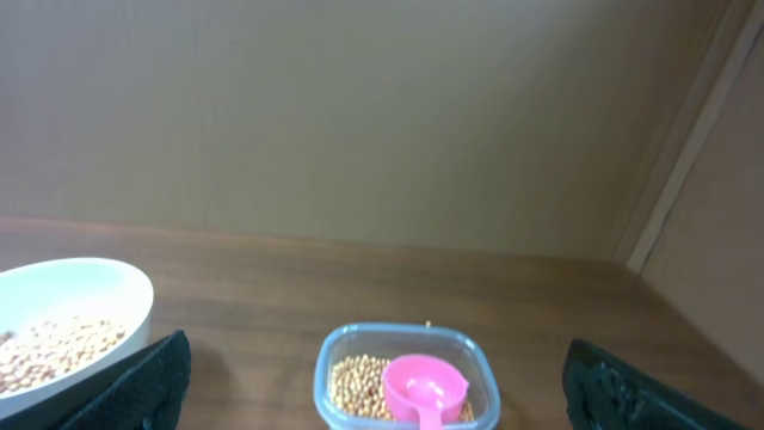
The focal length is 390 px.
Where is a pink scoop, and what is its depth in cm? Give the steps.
Position in the image: (425, 384)
Edge pixels: (383, 376), (462, 406)
Span in pixels = √((462 - 383)² + (406 - 376)²) = 85 px
Actual span ≈ 7.3 cm
Depth = focal length · actual span / span in pixels = 390 · 7.3 / 85 = 33.5 cm
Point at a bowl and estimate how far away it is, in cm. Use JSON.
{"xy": [54, 290], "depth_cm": 38.1}
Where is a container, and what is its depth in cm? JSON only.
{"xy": [380, 339], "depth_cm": 39.7}
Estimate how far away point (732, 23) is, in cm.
56.9
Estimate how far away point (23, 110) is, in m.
0.568
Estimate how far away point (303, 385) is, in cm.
41.0
